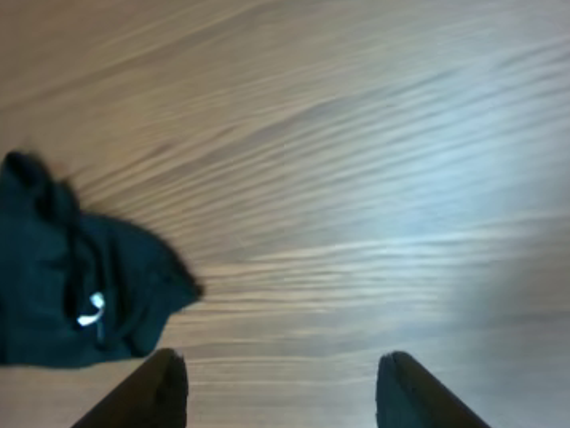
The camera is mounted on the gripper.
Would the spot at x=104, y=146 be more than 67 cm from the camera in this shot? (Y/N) N.
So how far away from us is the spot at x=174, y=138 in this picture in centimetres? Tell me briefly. The spot at x=174, y=138 sits about 49.1 cm away.
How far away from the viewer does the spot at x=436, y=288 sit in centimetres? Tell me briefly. Its depth is about 40.8 cm.
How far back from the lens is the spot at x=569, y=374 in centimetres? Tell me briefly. I'd estimate 37.6 cm.
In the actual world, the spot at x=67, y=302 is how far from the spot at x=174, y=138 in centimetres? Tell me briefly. Roughly 19.3 cm.
